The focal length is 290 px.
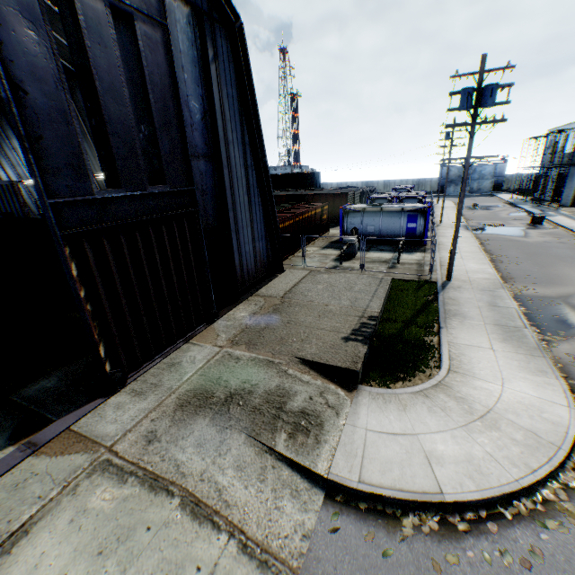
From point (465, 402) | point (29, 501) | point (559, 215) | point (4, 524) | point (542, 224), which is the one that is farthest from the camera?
point (559, 215)

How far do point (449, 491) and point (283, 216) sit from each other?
1923 cm

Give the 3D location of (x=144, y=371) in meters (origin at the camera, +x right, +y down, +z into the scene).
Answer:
(-4.31, 2.53, 8.66)

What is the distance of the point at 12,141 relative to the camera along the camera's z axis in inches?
802

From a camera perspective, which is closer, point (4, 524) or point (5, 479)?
point (4, 524)

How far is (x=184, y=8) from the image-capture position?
9023 millimetres

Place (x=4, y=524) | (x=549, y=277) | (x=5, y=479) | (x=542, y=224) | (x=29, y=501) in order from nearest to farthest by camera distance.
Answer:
(x=4, y=524), (x=29, y=501), (x=5, y=479), (x=549, y=277), (x=542, y=224)

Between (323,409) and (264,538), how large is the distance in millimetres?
3042

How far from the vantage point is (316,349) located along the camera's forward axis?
9320 millimetres

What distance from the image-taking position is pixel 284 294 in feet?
45.1

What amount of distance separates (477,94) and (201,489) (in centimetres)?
1702

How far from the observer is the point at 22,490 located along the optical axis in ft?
18.0

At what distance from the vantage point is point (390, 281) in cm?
1456

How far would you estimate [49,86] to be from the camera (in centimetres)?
598

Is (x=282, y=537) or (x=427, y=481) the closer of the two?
(x=282, y=537)

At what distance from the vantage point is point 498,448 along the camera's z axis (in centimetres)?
626

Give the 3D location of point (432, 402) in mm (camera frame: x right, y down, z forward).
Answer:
(3823, 3042, 7574)

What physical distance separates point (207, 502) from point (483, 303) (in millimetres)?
13080

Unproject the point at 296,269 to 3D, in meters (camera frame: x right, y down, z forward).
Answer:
(0.51, -1.04, 17.14)

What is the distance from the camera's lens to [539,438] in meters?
6.42

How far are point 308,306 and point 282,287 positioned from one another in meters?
2.75

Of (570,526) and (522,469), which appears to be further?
(522,469)

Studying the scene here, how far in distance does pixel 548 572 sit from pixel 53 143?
39.1ft
